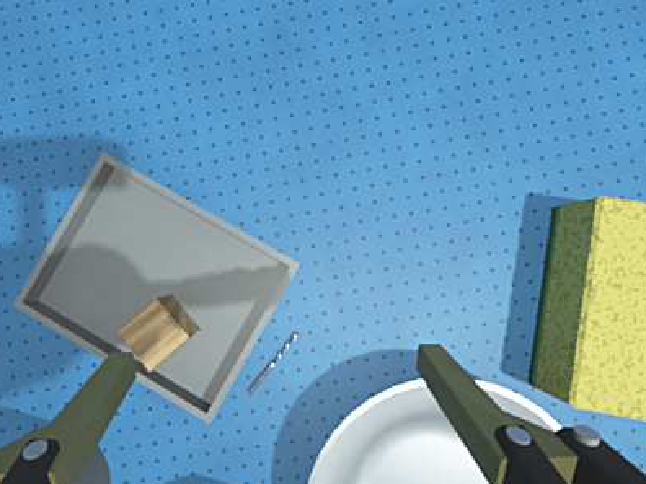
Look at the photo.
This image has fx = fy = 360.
Q: In this image, is the tray seen at (147, 259) less than 180 mm from the tips of the fingers?
A: yes
Q: vertical gripper-frame offset to the drill bit in mm? Count down as positive.
A: 65
Q: Looking down from my wrist, is the sponge seen at (635, 310) off to my left?
A: no
Q: Is my end effector aligned on the cube seen at (159, 331) inside 35 mm?
A: no
Q: How much do the fingers need to go left or right to get in line with the drill bit in mm? Count left as positive.
A: 2
Q: State the gripper-frame displacement from the fingertips to pixel (369, 471). I need it in mm. Positive means left and down and forward.
A: (-57, 123, 64)
Q: How far does the hand need to go straight ahead to be even with the sponge seen at (635, 310) in mm?
A: 62
